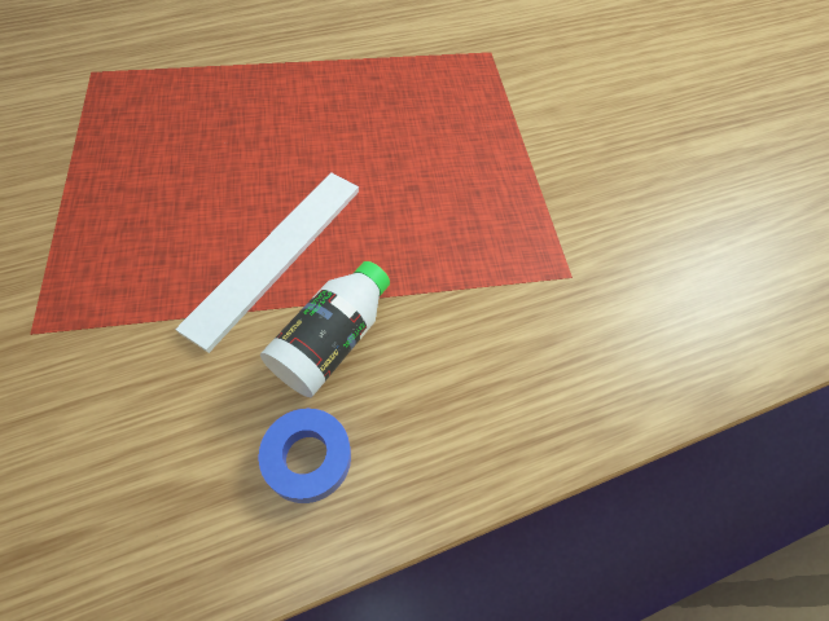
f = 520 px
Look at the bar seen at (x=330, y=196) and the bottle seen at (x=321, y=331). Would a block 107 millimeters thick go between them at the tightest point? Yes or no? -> no
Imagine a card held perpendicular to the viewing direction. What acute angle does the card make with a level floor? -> 30 deg
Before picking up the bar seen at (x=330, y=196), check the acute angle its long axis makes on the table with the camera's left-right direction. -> 58 deg
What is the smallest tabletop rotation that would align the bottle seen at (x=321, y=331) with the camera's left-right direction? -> 56 deg
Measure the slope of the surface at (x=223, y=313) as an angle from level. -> 0 deg
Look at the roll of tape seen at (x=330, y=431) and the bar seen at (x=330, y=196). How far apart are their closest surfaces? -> 91 millimeters
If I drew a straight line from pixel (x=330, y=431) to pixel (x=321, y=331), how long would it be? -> 74 millimeters
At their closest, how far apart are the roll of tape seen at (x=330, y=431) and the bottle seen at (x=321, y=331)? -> 9 millimeters
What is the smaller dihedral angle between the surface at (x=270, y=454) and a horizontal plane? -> 0 deg
